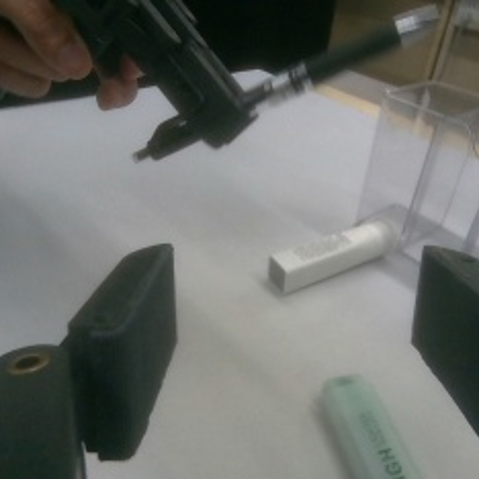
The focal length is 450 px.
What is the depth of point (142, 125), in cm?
45.7
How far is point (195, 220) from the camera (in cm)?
32.9
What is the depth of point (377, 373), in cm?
22.8
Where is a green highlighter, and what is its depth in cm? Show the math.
Location: (371, 430)
Endpoints: (342, 453), (393, 427)
Size in pixels = sqrt((393 - 342)^2 + (453 - 427)^2) = 57 px
Actual size ≈ 2.4 cm
Distance from the camera = focal length * actual size / size in pixels = 450 * 2.4 / 57 = 18.9 cm
